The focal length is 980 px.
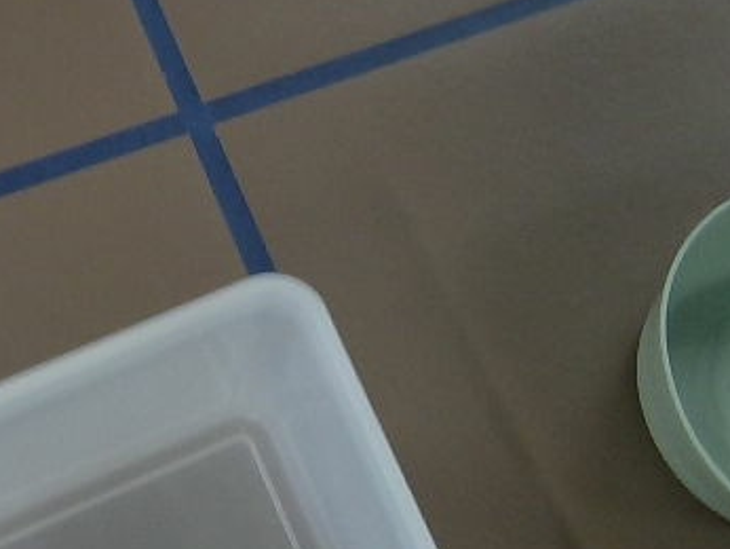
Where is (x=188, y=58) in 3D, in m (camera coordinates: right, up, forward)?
(-0.077, 0.094, 0.423)

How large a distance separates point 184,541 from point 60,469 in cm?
5.2

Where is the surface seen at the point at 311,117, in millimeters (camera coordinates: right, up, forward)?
(-23, 67, 421)

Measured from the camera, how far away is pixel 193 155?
406mm

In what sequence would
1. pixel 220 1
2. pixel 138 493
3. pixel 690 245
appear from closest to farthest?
1. pixel 138 493
2. pixel 690 245
3. pixel 220 1

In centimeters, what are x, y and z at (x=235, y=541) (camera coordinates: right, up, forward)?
(-4.7, -9.6, 35.1)

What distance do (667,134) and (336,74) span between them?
145 millimetres

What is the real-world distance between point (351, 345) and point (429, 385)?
0.110 feet

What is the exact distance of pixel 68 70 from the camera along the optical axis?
413 millimetres

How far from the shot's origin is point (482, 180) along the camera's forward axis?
0.421 metres

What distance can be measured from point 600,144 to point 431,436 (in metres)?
0.151

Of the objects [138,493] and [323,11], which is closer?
[138,493]

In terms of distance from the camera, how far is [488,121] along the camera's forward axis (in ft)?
1.417

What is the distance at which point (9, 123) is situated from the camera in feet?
1.313

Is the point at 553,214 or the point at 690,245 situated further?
the point at 553,214

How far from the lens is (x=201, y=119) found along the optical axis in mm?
412

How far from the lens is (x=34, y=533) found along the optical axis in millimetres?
341

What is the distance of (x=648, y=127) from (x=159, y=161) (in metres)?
0.211

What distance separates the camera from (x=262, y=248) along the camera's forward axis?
0.395 metres

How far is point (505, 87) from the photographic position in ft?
1.441

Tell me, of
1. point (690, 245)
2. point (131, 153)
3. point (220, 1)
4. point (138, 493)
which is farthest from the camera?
point (220, 1)

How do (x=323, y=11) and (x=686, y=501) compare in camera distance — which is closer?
(x=686, y=501)

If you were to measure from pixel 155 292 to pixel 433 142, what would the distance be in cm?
13.5
